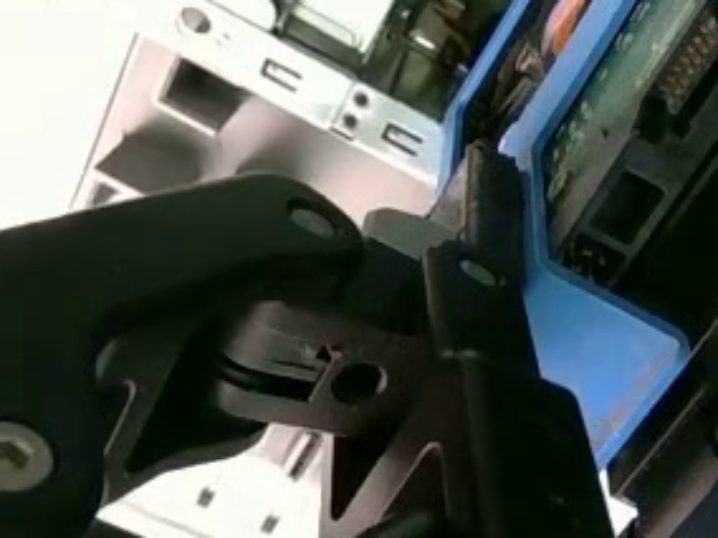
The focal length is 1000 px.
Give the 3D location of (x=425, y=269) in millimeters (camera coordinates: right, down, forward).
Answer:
(8, 0, 117)

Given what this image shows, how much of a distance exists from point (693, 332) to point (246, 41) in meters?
0.18

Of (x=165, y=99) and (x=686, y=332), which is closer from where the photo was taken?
(x=686, y=332)

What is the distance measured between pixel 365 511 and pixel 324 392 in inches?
0.55

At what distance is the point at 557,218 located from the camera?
0.14m

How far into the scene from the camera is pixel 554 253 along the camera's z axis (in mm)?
137

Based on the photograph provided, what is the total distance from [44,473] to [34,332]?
1.5 centimetres

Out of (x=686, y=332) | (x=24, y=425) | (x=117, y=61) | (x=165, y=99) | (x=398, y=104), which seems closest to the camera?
(x=24, y=425)

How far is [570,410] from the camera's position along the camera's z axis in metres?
0.09

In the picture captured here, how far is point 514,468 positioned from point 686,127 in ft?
0.21

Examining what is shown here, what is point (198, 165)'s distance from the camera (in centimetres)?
48.5

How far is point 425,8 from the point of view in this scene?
1.310ft

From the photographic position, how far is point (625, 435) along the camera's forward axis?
0.445 feet

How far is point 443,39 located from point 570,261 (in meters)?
0.27

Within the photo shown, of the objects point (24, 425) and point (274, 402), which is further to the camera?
point (274, 402)

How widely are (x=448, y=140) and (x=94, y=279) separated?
0.15m

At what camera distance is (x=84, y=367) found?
8.1cm

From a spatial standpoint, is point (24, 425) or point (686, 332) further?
point (686, 332)

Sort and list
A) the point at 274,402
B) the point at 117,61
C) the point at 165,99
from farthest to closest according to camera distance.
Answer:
the point at 117,61
the point at 165,99
the point at 274,402

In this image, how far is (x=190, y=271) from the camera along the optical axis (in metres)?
0.10

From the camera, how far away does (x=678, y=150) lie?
12.8 centimetres

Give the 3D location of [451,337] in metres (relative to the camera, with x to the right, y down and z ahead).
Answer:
(0.009, 0.007, 0.102)

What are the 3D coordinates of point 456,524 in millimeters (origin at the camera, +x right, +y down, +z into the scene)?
(8, 21, 82)
